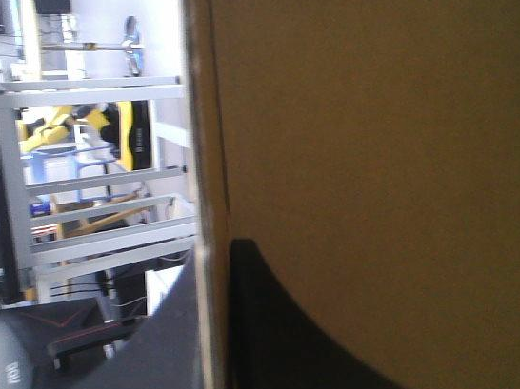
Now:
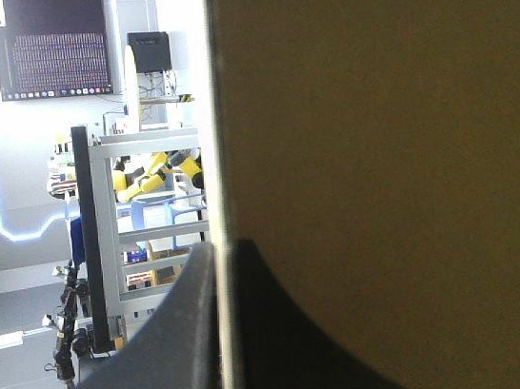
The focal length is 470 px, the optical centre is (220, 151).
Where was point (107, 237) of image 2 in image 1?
[14, 190]
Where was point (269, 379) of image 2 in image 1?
on the gripper
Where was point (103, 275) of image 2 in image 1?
[11, 228]
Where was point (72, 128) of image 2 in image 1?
out of view
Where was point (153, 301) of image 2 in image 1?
[62, 253]
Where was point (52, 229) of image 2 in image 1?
out of view
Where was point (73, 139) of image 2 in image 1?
out of view
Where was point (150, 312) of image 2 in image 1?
[61, 262]
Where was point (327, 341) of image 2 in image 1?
on the gripper
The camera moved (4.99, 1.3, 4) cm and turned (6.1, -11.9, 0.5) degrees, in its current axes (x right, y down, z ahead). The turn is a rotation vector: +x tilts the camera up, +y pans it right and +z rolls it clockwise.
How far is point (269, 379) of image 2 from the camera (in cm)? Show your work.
In image 1: it moves with the camera, so can't triangulate
Depth by eye ≈ 6.3 cm
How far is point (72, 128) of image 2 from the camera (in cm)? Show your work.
In image 1: out of view, so can't triangulate
Depth by eye ≈ 161.4 cm
